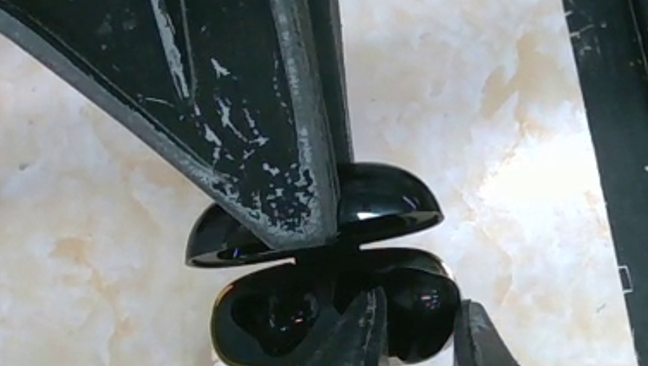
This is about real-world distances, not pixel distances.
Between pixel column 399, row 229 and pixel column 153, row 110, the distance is 52mm.
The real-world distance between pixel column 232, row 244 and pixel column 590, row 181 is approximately 253mm.
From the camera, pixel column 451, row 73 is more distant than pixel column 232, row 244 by 237mm.
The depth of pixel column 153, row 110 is 143mm.
